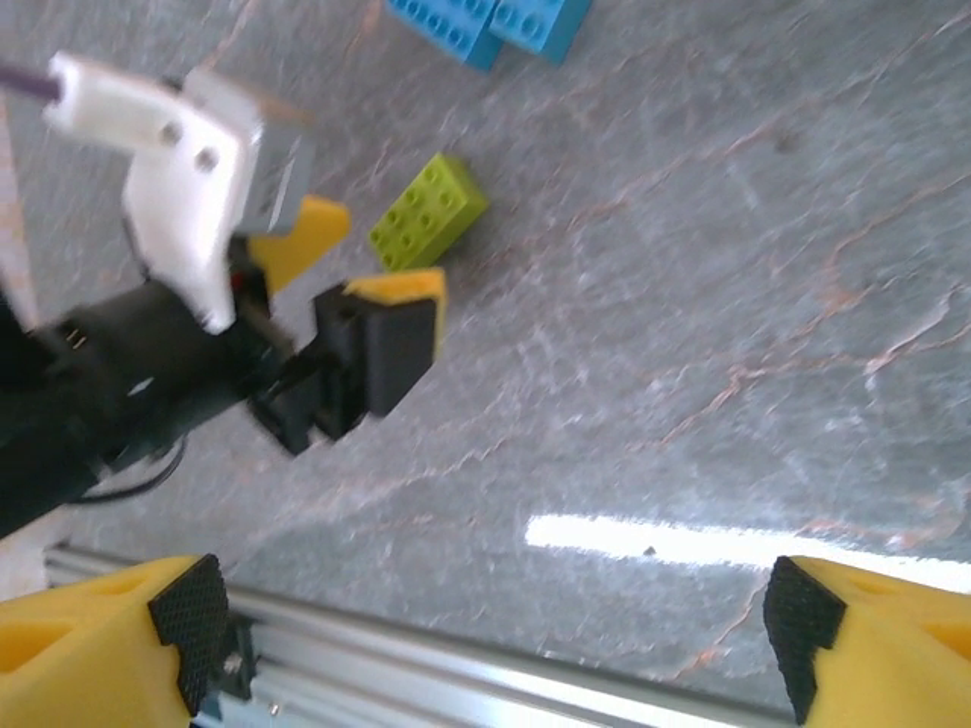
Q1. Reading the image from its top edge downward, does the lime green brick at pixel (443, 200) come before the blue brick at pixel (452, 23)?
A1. No.

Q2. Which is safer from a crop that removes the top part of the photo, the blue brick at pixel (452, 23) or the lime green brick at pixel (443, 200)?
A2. The lime green brick.

